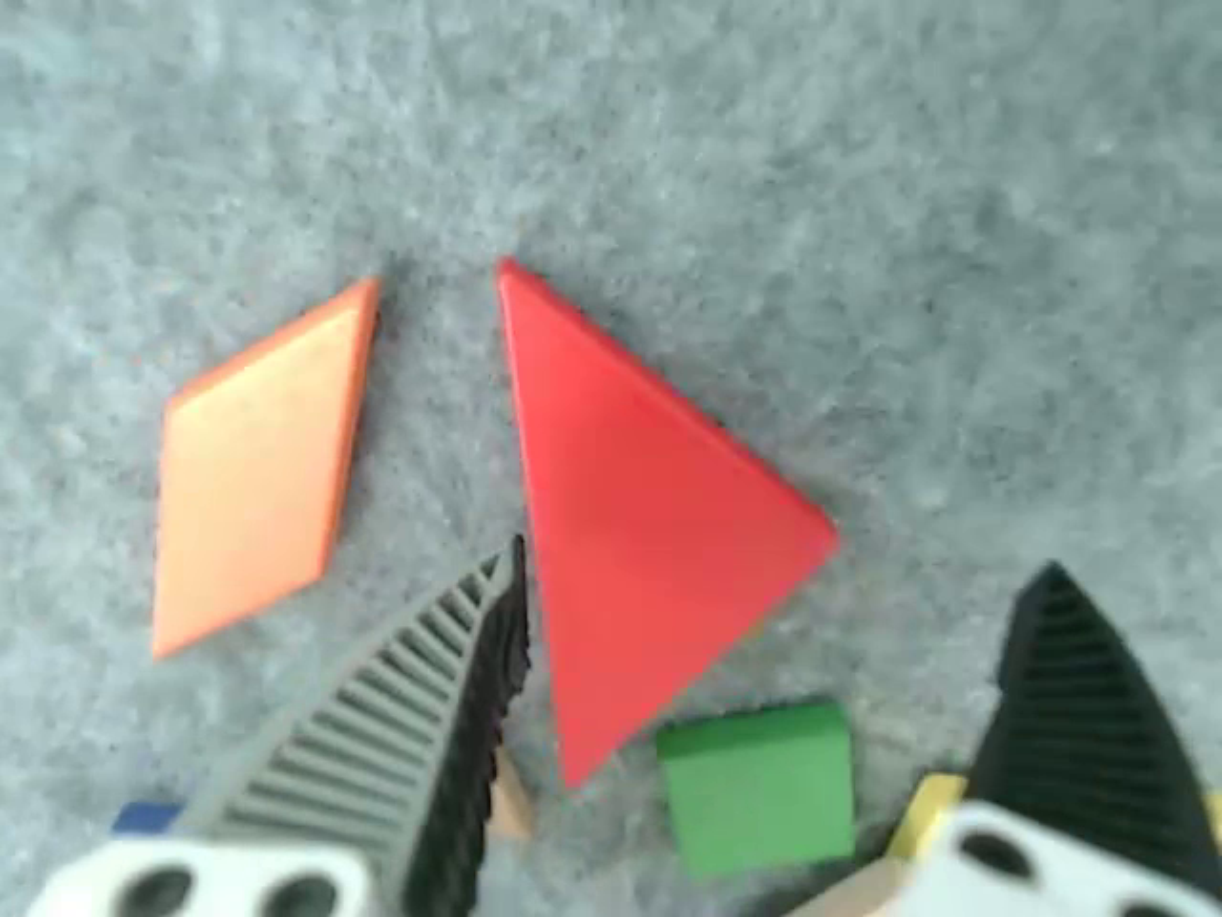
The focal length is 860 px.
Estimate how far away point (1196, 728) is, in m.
0.171
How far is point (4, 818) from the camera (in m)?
0.168
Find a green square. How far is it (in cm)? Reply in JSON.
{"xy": [757, 782], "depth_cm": 15.9}
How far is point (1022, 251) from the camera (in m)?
0.123
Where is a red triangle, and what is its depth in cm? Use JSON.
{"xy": [673, 535], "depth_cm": 13.3}
